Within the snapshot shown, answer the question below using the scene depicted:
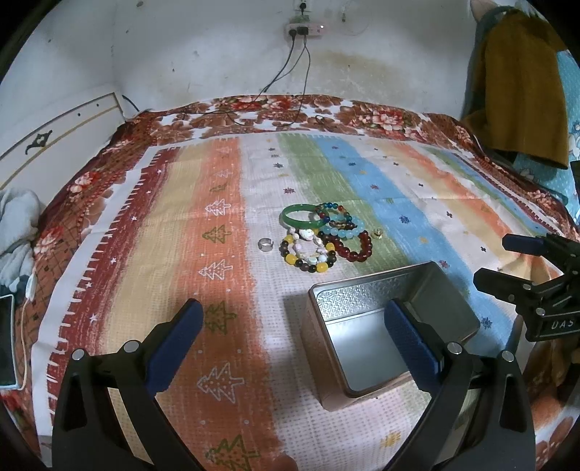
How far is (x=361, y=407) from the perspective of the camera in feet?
0.486

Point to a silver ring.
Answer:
(265, 244)

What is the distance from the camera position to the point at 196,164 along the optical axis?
48.7 centimetres

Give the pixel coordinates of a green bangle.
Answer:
(301, 215)

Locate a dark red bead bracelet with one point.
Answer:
(353,246)

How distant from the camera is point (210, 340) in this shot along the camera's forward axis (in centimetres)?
18.8

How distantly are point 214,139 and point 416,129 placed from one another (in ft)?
3.094

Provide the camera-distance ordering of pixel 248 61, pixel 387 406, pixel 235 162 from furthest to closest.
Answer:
1. pixel 248 61
2. pixel 235 162
3. pixel 387 406

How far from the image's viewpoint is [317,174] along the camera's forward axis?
0.476 meters

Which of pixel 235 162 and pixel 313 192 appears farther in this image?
pixel 235 162

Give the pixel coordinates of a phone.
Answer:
[7, 341]

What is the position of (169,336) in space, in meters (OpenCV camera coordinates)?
(-0.048, 0.038, 0.071)

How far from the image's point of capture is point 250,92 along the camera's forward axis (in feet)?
2.958

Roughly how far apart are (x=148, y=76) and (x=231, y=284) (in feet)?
3.854

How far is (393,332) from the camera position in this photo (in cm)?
9.4

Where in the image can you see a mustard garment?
[522, 90]

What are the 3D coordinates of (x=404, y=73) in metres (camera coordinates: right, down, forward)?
(0.621, -0.935, 0.873)

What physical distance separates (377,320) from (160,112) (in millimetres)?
1152

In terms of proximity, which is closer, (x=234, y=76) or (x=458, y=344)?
(x=458, y=344)

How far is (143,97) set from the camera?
0.770m

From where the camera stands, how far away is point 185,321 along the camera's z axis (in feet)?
0.283

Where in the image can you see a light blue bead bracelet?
[343,232]

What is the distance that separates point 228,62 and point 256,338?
112.6 cm
